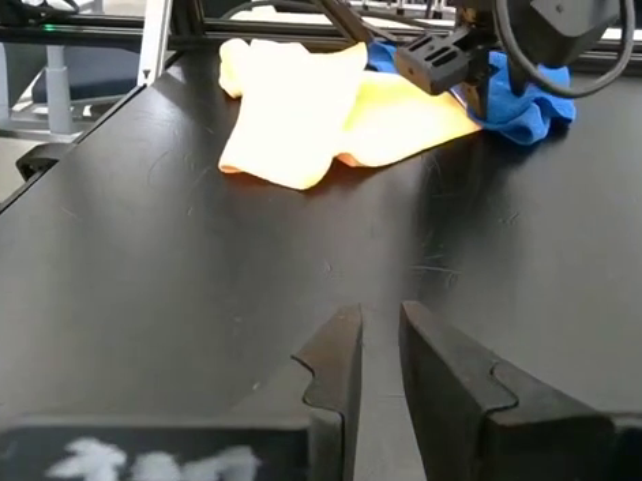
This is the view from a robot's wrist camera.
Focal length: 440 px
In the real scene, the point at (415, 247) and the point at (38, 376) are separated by 22cm, point to point.
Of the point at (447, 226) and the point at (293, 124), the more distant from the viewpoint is the point at (293, 124).
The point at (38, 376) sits 22cm from the camera.
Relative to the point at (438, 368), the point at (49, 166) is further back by 30cm.
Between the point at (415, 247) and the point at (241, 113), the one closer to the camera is the point at (415, 247).
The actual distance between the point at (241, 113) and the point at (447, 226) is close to 20cm.
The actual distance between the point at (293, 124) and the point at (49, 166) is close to 21cm.
